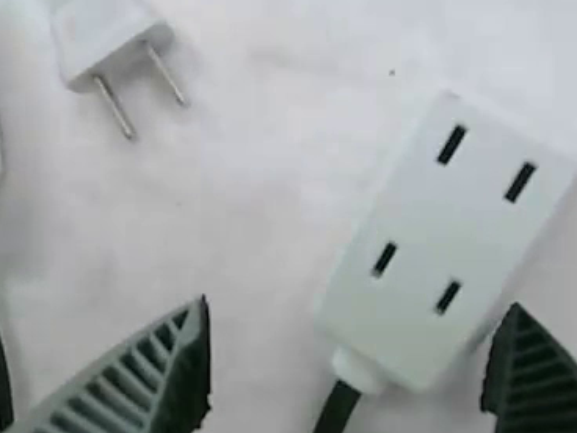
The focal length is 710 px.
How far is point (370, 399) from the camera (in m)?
0.146
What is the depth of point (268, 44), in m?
0.143
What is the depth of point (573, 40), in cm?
12.8
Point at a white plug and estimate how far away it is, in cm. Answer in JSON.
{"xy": [475, 189], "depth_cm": 12.6}
